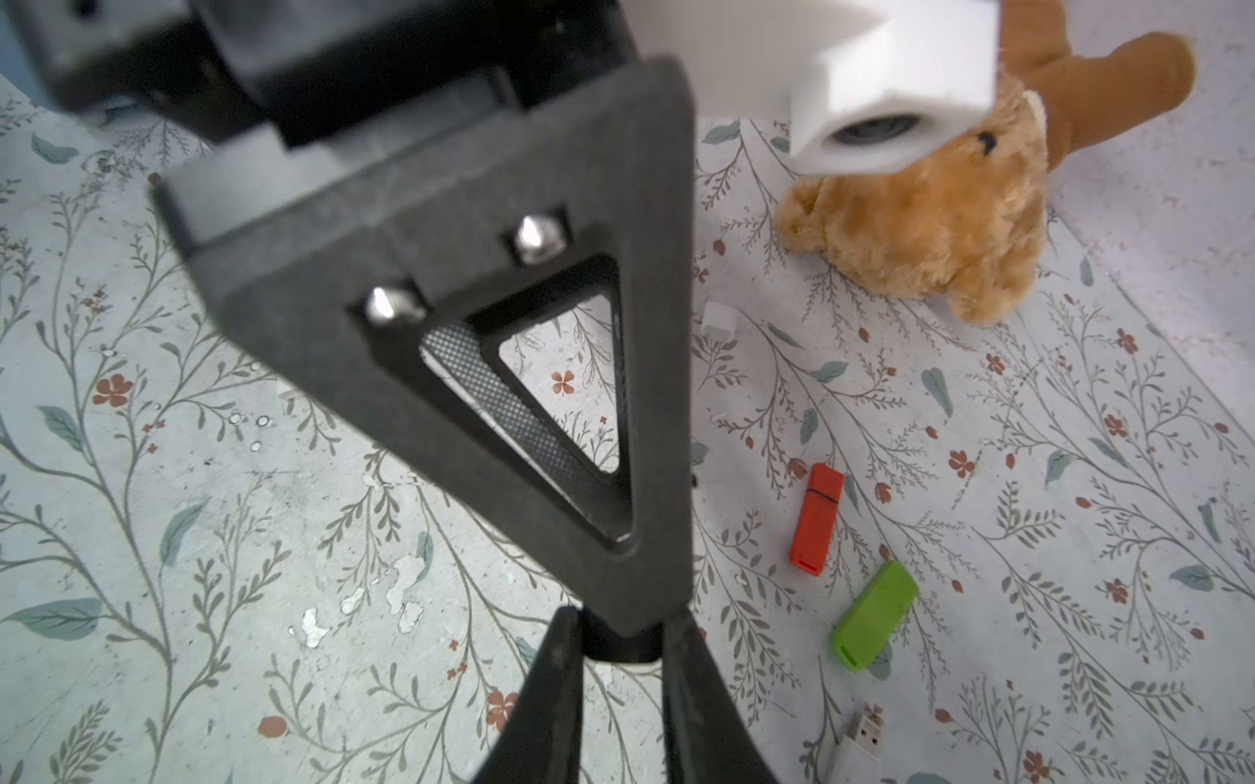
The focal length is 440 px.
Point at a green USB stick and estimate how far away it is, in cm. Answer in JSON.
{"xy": [869, 622], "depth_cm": 22.3}
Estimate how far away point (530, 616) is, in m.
0.21
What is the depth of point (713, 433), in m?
0.25
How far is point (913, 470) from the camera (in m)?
0.27
